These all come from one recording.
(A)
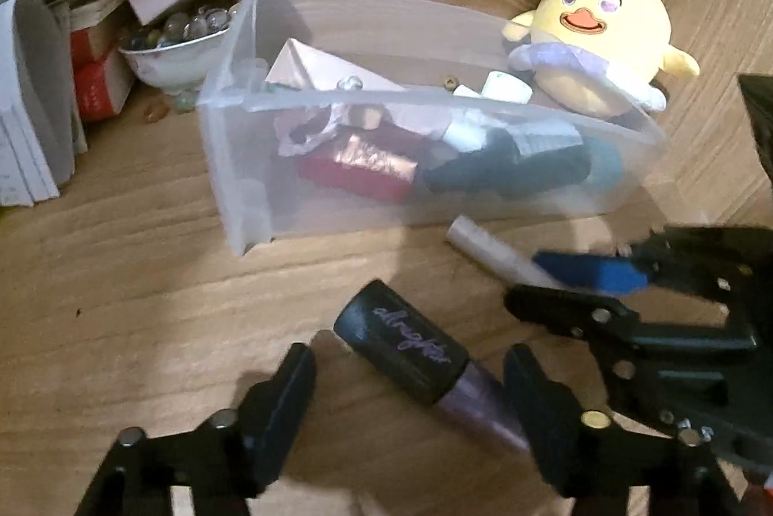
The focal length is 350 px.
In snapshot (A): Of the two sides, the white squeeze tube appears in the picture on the right.
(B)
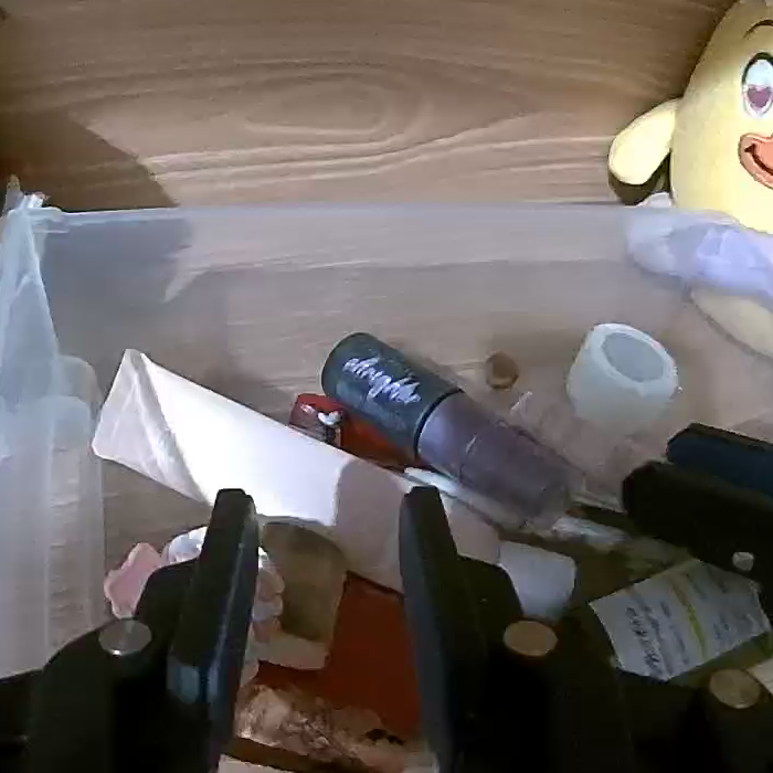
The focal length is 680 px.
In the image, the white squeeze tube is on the left.
